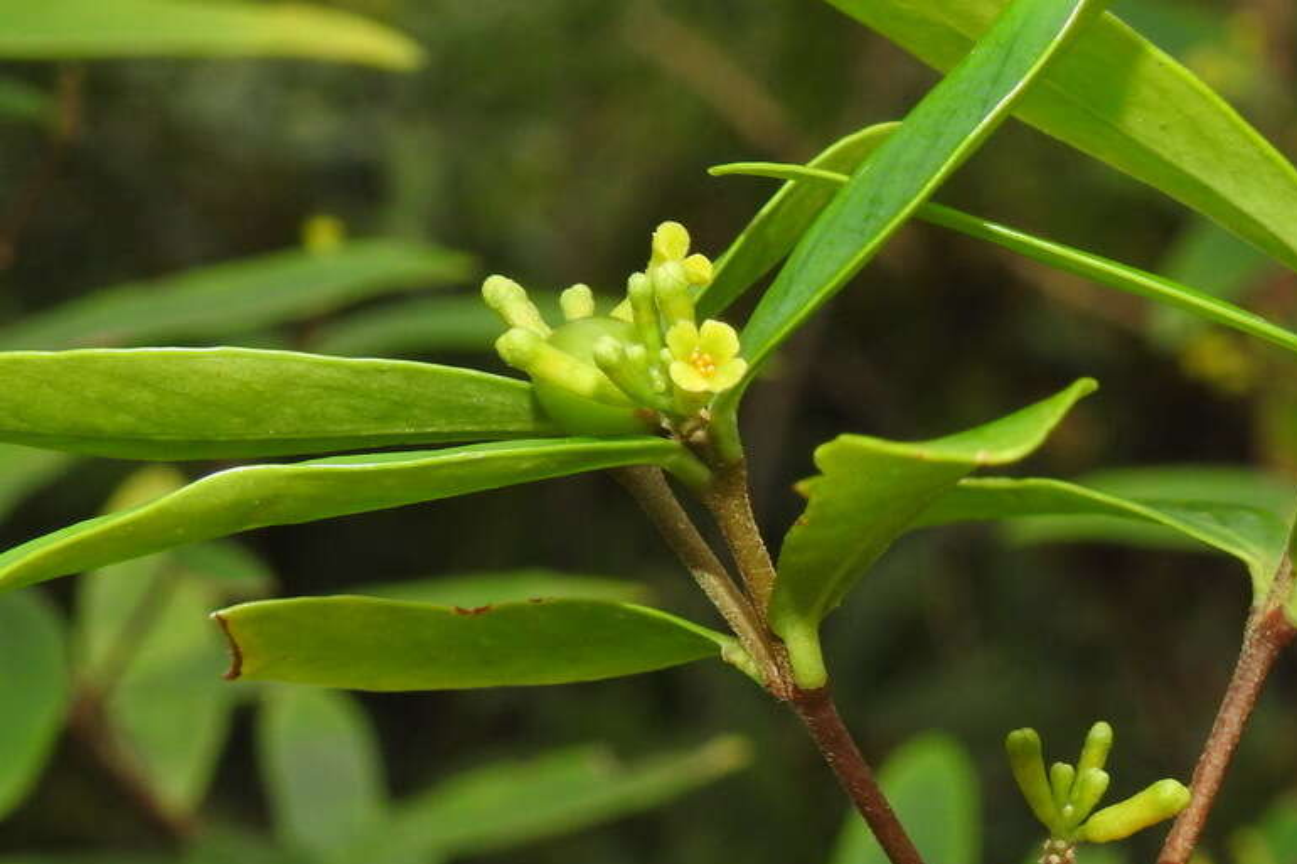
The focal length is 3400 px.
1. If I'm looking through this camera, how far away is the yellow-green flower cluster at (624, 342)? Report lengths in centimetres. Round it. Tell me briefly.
About 16 centimeters.
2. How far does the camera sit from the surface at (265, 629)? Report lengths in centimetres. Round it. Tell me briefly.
The depth is 16 centimeters.
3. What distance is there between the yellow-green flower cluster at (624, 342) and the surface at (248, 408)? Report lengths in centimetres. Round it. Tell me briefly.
Roughly 2 centimeters in a straight line.
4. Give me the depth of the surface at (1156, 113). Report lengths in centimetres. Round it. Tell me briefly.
Estimated at 18 centimeters.
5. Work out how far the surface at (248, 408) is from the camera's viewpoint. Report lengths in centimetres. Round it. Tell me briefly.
That's 16 centimeters.
